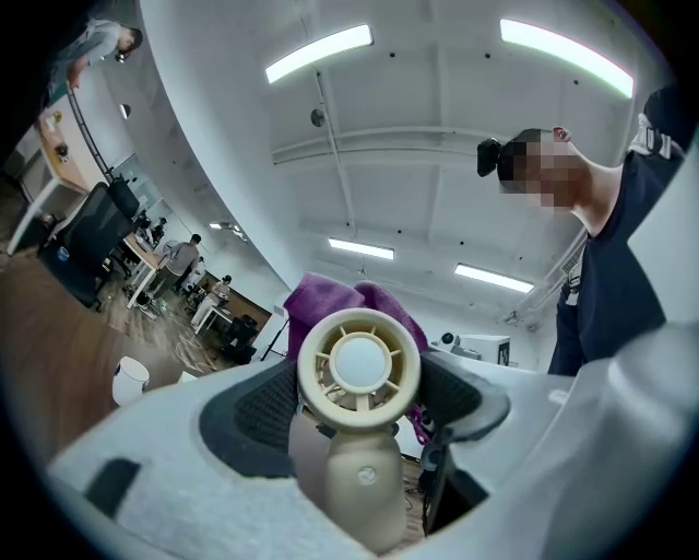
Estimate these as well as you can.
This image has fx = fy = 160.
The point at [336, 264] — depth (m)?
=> around 4.00 metres
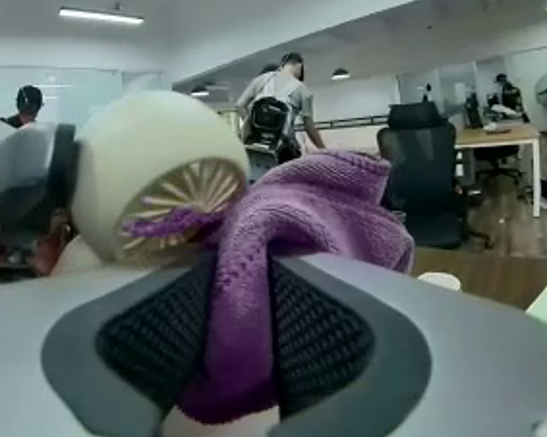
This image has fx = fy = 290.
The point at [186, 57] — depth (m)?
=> around 4.51 metres
